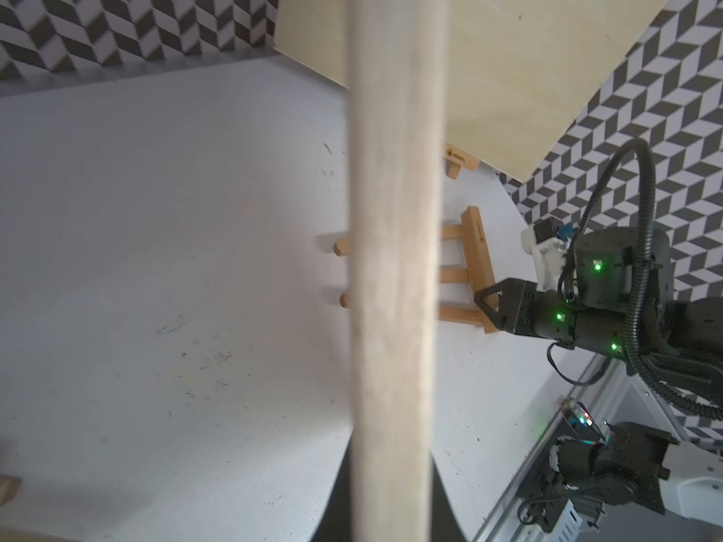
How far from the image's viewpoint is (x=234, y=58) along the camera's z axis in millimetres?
509

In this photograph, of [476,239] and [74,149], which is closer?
[74,149]

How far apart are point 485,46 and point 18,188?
59.1cm

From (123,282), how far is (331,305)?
240 millimetres

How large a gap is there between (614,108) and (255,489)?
0.750 metres

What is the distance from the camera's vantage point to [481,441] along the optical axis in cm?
43.3

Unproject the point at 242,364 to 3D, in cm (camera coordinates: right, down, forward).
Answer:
(-13.7, 10.3, 34.8)

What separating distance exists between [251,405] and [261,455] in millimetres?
50

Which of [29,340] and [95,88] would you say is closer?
[29,340]

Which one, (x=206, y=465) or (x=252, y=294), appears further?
(x=252, y=294)

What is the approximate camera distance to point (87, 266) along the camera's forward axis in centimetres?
32.6

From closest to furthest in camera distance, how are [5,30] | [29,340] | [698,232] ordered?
[29,340]
[5,30]
[698,232]

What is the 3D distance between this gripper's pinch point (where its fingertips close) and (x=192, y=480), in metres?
0.296

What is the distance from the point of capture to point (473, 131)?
0.509 m

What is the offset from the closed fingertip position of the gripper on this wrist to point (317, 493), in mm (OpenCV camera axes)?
(-48, 179, 235)

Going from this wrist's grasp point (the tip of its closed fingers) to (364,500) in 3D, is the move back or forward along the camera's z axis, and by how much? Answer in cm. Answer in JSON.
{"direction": "back", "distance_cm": 3.6}

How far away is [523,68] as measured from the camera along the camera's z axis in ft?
1.475

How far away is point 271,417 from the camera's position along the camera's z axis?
340mm

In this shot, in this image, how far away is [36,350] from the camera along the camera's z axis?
0.283m

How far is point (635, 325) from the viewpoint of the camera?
255mm

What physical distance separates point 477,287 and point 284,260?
30.2 centimetres

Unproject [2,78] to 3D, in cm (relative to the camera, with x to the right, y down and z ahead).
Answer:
(-41.5, -20.8, 35.8)

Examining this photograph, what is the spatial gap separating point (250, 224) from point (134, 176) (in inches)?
5.76

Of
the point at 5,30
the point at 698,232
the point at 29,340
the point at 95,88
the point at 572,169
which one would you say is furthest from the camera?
the point at 572,169

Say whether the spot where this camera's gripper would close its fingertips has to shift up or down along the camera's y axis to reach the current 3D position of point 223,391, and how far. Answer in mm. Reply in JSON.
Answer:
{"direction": "down", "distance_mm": 73}

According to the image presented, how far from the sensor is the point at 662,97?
478 millimetres

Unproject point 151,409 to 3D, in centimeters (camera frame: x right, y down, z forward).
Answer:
(-21.2, 13.1, 30.1)
